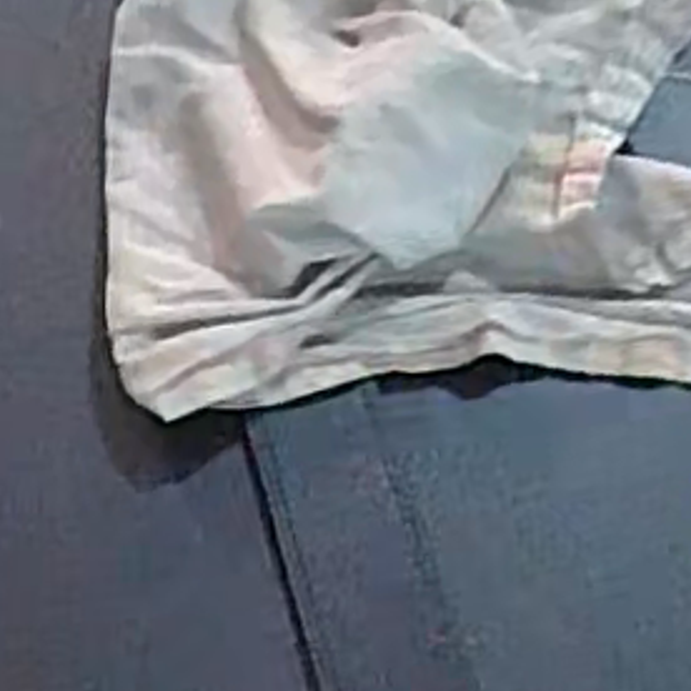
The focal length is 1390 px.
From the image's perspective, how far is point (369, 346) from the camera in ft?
1.119

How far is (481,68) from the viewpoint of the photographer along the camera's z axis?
349mm

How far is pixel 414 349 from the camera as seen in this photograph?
1.123ft

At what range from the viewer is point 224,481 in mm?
339

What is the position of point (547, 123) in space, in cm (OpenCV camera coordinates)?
(5.2, -5.7, 37.0)

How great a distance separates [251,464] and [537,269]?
0.086m

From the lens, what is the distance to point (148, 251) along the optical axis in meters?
0.346

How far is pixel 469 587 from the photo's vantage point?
0.338 meters

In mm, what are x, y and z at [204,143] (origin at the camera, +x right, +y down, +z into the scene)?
(-36, -51, 357)

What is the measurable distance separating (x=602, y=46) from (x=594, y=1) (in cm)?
1.3

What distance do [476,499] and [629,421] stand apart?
0.042 meters

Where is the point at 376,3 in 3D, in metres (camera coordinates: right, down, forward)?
(0.008, -0.088, 0.369)

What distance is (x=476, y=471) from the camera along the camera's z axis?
0.343m

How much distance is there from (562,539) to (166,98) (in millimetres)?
152

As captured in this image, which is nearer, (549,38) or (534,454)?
(534,454)

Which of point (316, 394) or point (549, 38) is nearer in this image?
point (316, 394)

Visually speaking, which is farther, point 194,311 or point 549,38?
point 549,38

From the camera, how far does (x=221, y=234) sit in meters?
0.341

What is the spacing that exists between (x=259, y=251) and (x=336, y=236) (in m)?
0.019

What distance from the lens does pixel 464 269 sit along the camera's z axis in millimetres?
353

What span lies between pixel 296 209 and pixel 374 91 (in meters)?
0.036
